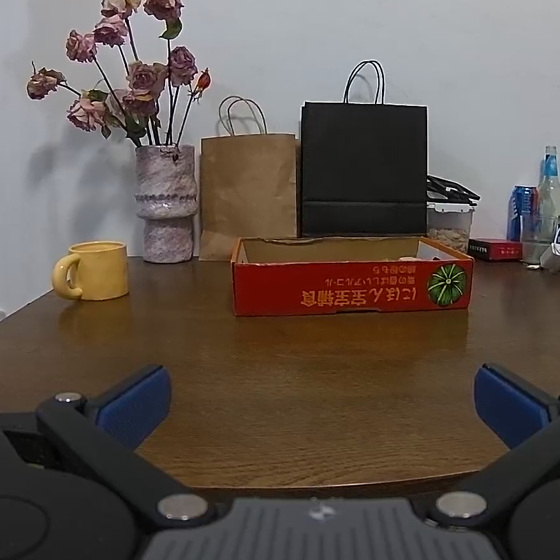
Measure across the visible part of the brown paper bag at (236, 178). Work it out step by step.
Real size ≈ 20.8 cm
Endpoints: (199, 178), (295, 178)
Size in the image = 295 - 199 = 96 px
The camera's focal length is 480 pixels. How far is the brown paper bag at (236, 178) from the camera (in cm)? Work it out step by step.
Depth = focal length · real size / size in the image = 480 · 20.8 / 96 = 104.0 cm
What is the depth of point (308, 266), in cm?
60.3
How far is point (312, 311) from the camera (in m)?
0.615
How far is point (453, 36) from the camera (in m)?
1.007
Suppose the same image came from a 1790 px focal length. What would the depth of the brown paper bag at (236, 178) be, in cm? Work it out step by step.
Depth = focal length · real size / size in the image = 1790 · 20.8 / 96 = 387.8 cm
